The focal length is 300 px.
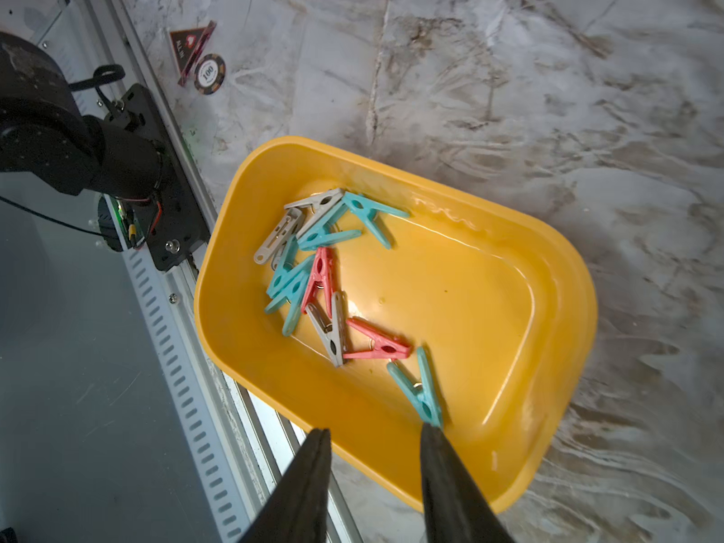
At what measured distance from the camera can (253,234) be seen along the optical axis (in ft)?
0.85

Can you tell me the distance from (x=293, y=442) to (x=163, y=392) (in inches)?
6.28

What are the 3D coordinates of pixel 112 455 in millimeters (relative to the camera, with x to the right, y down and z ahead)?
(-276, 190, 353)

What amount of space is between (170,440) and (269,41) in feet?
1.28

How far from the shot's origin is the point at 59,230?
0.41 metres

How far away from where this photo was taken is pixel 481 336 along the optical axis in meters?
0.22

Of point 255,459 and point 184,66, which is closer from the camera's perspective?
point 255,459

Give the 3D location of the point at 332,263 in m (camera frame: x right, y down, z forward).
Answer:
(-0.024, -0.007, 0.265)

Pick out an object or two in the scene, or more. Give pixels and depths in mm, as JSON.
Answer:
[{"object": "poker chip", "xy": [210, 72], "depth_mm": 331}]

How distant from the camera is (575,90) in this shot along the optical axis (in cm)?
20.7

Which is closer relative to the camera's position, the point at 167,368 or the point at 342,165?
the point at 342,165

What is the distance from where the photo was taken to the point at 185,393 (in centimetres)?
32.0

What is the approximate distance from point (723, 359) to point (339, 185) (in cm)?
27.9

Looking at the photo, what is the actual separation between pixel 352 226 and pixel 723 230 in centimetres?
24.5

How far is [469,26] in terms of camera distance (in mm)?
236

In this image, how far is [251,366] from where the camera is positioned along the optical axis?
232mm

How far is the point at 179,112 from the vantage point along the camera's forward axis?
346mm

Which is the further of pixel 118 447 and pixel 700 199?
pixel 118 447
